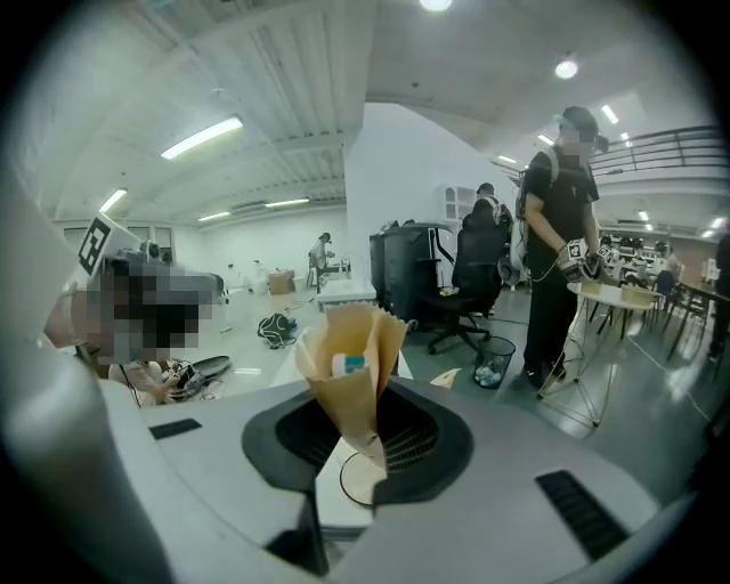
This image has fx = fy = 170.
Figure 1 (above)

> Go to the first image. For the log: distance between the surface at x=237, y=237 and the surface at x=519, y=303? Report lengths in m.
7.33 metres
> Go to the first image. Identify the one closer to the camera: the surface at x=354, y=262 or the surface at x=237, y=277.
the surface at x=354, y=262
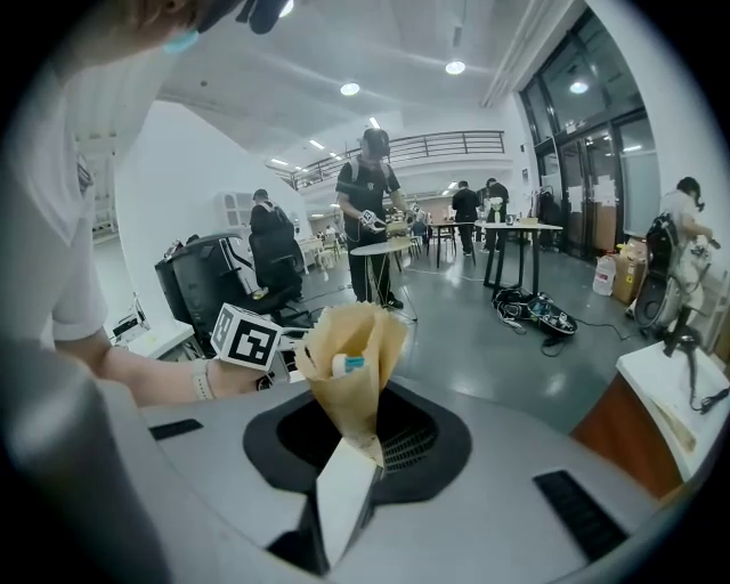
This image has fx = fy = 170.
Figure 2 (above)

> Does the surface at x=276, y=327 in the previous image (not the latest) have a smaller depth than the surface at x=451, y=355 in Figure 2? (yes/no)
no
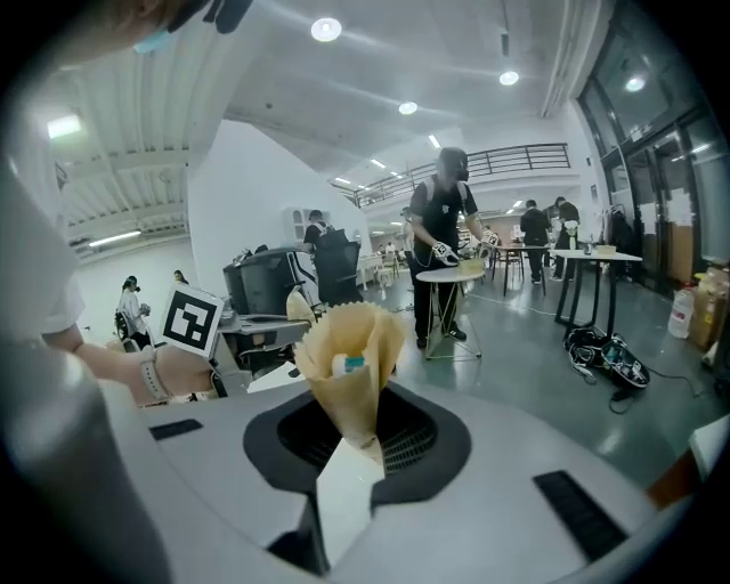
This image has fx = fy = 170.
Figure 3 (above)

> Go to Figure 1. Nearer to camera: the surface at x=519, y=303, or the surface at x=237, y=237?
the surface at x=519, y=303
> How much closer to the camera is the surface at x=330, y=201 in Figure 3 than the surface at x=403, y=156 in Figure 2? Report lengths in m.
1.21 metres
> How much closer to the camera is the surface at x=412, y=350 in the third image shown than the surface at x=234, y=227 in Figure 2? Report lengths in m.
0.89 metres
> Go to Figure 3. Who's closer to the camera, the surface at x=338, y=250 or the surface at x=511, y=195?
the surface at x=338, y=250
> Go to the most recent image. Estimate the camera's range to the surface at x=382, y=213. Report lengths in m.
6.64 metres
